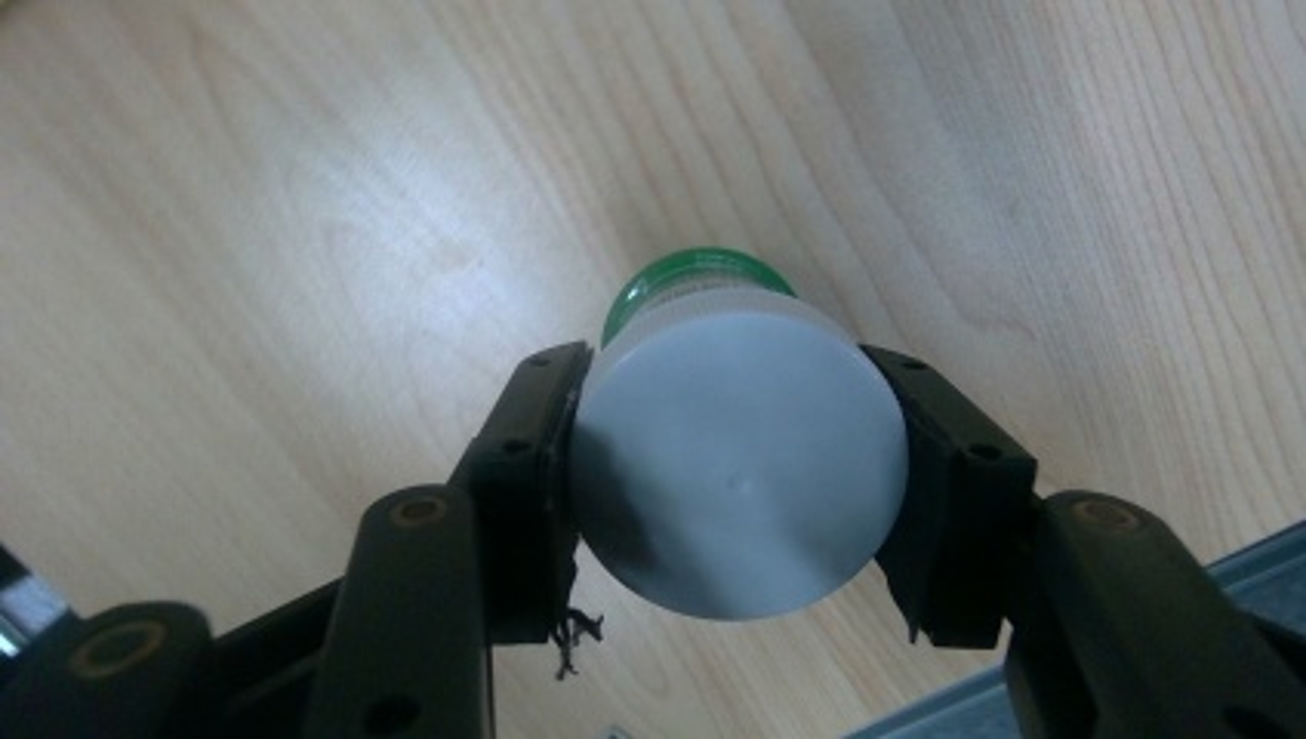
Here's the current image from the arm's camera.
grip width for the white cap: 4.0 centimeters
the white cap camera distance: 7.7 centimeters
